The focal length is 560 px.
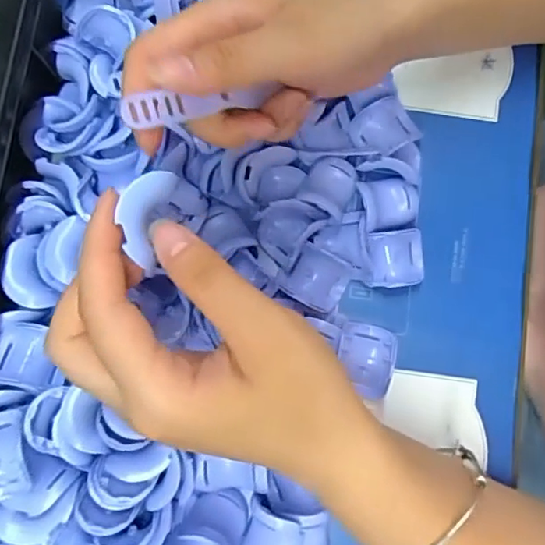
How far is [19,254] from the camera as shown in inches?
11.68

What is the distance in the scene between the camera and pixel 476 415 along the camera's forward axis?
31.7 cm

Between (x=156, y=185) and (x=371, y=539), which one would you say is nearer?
(x=156, y=185)

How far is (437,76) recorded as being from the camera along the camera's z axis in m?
0.326

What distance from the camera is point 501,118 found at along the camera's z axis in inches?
12.79

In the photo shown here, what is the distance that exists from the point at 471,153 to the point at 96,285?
23.9cm

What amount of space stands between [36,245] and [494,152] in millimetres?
267

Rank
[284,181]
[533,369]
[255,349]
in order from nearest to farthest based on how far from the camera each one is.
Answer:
[255,349] < [284,181] < [533,369]

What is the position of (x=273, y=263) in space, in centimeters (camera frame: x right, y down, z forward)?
(0.1, -0.6, 32.4)

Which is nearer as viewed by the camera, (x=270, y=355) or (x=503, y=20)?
(x=270, y=355)

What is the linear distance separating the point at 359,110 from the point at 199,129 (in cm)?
11.5

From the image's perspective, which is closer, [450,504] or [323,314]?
[450,504]

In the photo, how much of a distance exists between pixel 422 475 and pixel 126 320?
0.434 ft

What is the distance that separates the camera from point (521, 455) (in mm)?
423

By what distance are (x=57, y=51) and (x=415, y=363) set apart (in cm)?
26.1

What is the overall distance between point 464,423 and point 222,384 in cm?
17.4

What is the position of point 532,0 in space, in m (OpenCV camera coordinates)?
(0.132, -0.138, 0.262)

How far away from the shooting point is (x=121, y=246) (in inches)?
7.95

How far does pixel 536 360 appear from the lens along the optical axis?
0.381m

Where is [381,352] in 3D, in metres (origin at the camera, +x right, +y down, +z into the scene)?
(0.060, 0.043, 0.313)

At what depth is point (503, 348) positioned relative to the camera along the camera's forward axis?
0.325 metres

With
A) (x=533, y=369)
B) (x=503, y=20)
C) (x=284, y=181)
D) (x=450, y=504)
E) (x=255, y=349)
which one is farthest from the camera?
(x=533, y=369)

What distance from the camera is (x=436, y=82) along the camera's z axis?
325 millimetres
